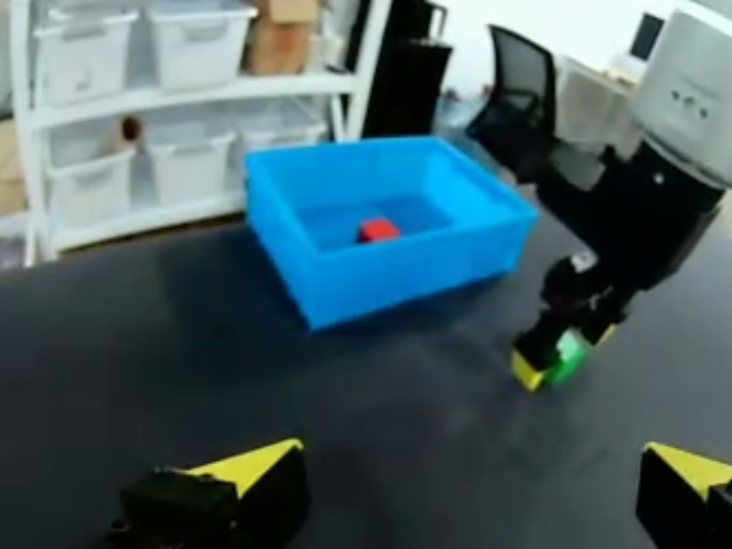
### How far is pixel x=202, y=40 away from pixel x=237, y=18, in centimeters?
approximately 11.3cm

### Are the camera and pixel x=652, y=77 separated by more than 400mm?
no

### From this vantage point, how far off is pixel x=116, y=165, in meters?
approximately 1.242m

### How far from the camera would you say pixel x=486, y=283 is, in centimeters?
approximately 42.9cm

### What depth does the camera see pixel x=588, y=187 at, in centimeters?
approximately 25.4cm

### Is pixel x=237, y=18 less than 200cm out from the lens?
yes

